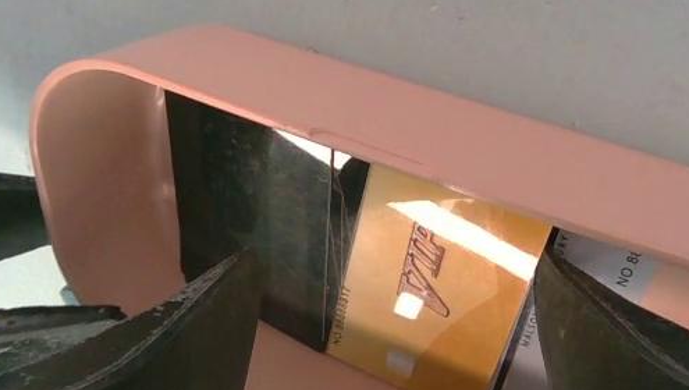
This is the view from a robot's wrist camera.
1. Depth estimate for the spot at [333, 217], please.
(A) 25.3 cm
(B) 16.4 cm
B
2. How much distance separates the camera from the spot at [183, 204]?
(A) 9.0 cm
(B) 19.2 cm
B
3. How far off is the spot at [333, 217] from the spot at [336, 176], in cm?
1.3 cm.
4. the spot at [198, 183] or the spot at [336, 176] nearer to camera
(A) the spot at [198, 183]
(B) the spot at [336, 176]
B
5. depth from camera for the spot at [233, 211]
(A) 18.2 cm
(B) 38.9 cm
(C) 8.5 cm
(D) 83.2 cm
A
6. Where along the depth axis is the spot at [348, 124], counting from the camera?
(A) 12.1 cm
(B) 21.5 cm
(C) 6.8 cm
A
